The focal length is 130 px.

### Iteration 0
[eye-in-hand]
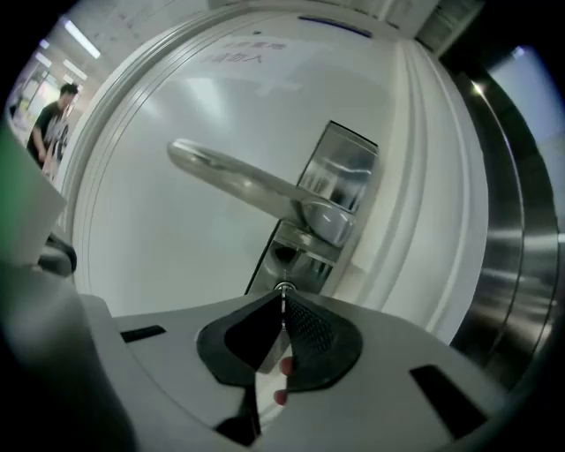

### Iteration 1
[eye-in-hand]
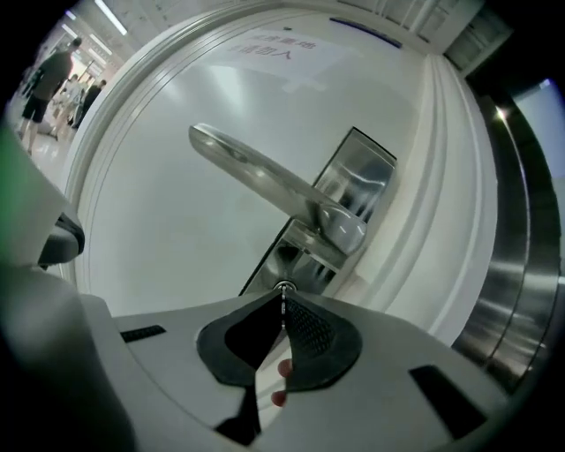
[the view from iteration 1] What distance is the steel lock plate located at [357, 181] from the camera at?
12.5 cm
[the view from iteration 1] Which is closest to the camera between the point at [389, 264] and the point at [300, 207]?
The point at [300, 207]
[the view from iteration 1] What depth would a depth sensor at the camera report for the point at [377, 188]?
12.3 cm
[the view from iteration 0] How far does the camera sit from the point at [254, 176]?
6.6 cm
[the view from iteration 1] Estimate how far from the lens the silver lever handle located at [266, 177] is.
6.6 cm
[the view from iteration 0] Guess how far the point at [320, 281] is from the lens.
11.7 cm
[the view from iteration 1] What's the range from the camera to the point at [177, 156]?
14.3 cm
